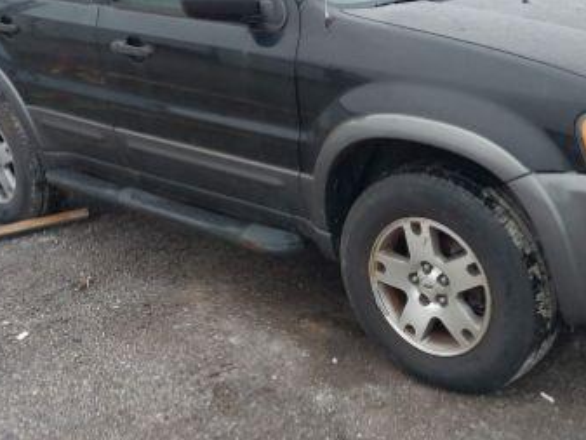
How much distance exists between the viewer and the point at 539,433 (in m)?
2.91

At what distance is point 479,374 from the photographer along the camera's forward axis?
9.88 ft

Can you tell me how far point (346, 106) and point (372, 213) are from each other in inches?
14.6

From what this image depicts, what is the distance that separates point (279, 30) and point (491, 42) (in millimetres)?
805

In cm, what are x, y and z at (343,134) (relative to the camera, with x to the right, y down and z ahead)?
(17, -29, 307)

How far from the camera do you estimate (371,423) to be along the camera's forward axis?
120 inches

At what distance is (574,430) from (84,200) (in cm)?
301

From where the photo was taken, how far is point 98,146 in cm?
420

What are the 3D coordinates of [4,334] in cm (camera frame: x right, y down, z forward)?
(-118, 47, 391)

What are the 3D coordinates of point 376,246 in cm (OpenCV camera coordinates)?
(29, 9, 316)

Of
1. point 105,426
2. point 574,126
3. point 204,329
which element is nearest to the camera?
point 574,126

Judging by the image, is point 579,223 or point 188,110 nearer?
point 579,223

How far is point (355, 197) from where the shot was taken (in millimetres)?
3368

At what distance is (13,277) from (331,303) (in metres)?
1.59

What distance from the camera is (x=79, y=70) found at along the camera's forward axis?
407 cm

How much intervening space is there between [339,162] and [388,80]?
0.38m

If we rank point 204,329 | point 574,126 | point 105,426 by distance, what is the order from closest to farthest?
point 574,126 → point 105,426 → point 204,329

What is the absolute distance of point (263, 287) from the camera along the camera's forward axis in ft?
13.4

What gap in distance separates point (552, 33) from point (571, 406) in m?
1.23

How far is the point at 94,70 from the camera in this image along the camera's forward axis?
3.98m

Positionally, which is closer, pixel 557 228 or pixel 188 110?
pixel 557 228

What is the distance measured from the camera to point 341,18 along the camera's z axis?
3097mm
